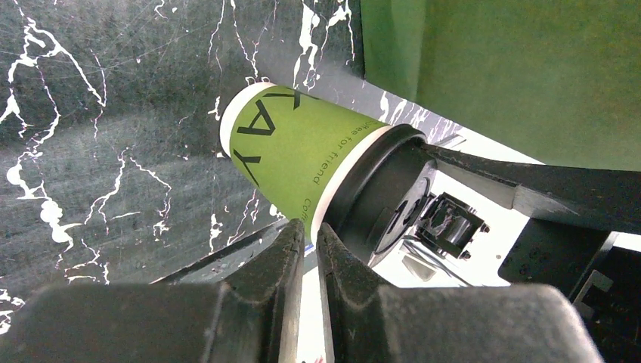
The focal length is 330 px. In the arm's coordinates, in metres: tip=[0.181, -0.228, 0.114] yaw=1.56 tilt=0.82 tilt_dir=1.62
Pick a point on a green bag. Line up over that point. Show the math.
Green bag: at (521, 67)
Where the gripper would land: (188, 129)
Gap right in the image: about 0.151 m
Gap up in the image: about 0.029 m
Image right, in the arm's axes = (cos(yaw), sin(yaw)) = (cos(1.56), sin(1.56)) = (0.011, 1.000)
Image up, in the arm's axes = (-sin(yaw), cos(yaw)) = (-1.000, 0.011)
Move = gap right * image right + gap up * image up = 0.151 * (0.011, 1.000) + 0.029 * (-1.000, 0.011) = (-0.027, 0.151) m
Target = tip + move = (0.181, -0.228) + (-0.027, 0.151) = (0.154, -0.077) m
Length of the move = sqrt((-0.027)^2 + 0.151^2) = 0.153 m
Already lined up (within 0.02 m)? 0.153 >= 0.02, so no
